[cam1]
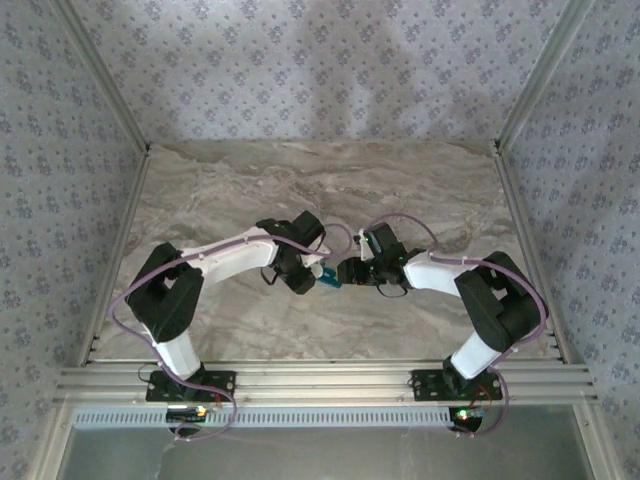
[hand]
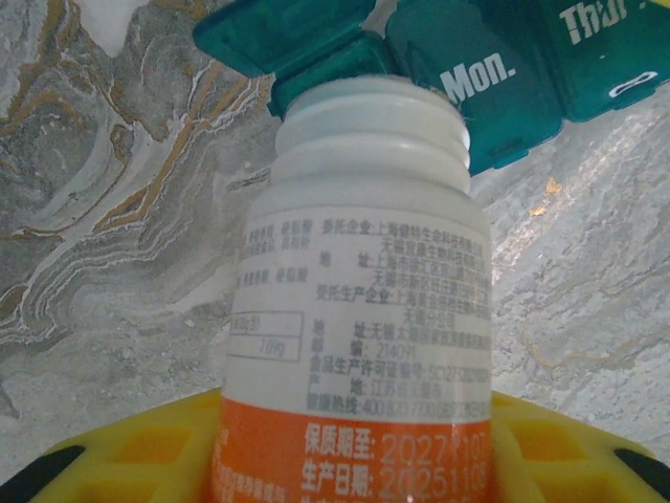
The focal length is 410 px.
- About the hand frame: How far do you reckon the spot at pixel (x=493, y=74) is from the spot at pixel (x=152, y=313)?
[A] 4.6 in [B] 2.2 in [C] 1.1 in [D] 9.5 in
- [A]
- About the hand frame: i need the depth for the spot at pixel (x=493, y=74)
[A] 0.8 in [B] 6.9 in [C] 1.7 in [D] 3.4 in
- [D]
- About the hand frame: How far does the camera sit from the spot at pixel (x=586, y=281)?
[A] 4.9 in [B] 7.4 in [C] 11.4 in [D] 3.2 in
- [A]
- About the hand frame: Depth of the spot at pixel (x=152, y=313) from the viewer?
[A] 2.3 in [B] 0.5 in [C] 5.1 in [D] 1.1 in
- [C]
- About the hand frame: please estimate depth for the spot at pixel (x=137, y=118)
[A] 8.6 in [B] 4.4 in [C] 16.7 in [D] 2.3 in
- [B]
